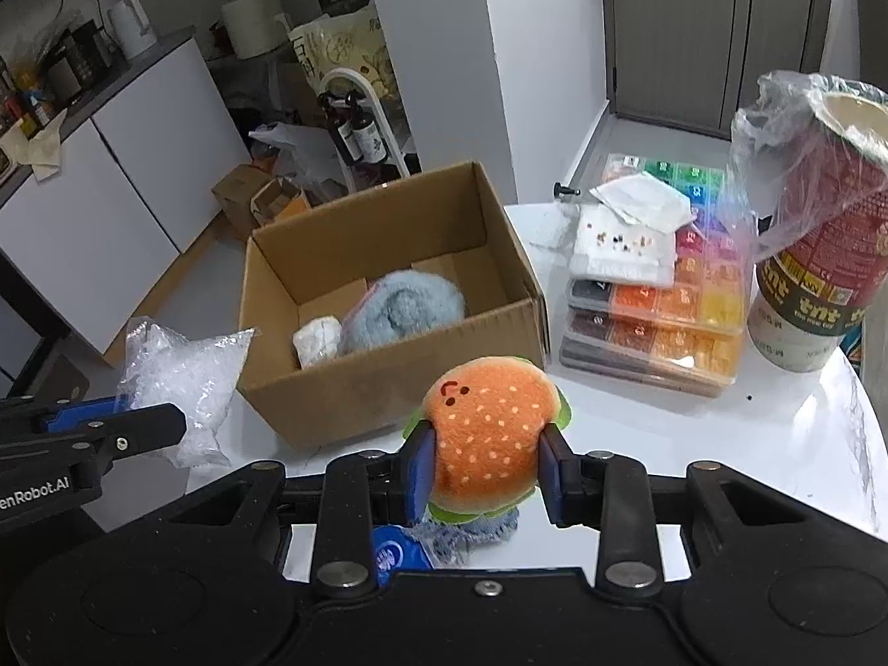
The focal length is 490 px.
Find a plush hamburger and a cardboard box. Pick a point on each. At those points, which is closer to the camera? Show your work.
Plush hamburger: at (487, 410), depth: about 13.9 cm
Cardboard box: at (443, 222), depth: about 42.2 cm
Compare the depths: 13.9 < 42.2
Closer: plush hamburger
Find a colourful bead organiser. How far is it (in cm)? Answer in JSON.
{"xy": [713, 273], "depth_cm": 33.4}
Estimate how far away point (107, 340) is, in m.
1.345
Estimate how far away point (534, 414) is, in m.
0.139
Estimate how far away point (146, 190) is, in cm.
135.0
